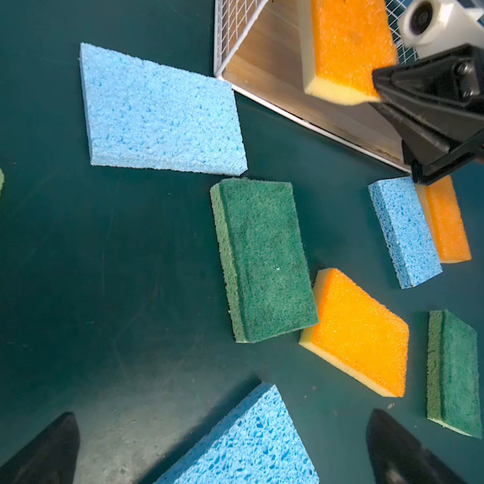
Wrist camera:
How far do the arm's fingertips sit from the light blue sponge at column 395, row 198?
Options: 322 mm | 1393 mm | 855 mm | 524 mm
=> 322 mm
How far do the arm's fingertips sit from the green sponge at column 272, row 305?
Options: 119 mm | 529 mm | 1113 mm | 251 mm
=> 119 mm
How far do the arm's fingertips sit from the orange sponge at column 357, row 337?
Options: 318 mm | 194 mm
=> 194 mm
